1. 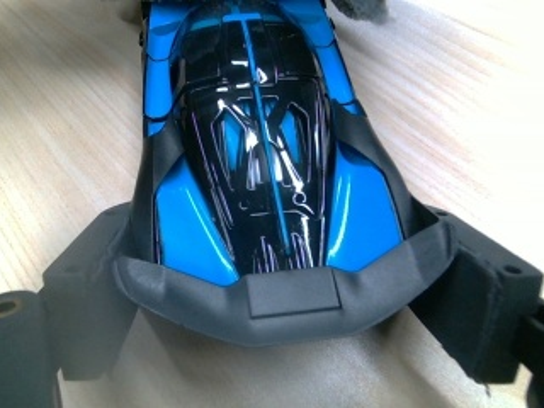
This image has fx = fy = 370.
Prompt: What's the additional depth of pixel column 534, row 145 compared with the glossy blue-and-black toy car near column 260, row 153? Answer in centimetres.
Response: around 5cm

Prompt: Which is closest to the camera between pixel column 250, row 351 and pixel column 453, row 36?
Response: pixel column 250, row 351

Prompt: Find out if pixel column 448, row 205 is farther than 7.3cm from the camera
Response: yes

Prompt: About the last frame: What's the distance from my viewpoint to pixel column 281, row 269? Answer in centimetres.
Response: around 7cm

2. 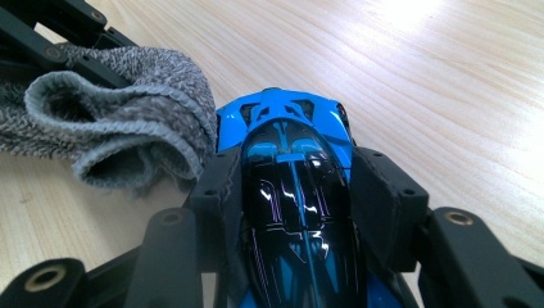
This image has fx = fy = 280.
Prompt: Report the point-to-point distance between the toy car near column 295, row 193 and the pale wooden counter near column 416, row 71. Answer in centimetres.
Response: around 16cm

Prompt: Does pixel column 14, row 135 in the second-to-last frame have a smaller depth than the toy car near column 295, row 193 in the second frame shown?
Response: no

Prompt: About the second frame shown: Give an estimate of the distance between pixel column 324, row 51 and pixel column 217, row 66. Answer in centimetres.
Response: around 8cm

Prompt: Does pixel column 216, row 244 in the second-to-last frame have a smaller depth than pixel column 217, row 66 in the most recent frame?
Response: yes

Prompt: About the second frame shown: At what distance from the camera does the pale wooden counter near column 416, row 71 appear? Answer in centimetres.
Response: around 19cm

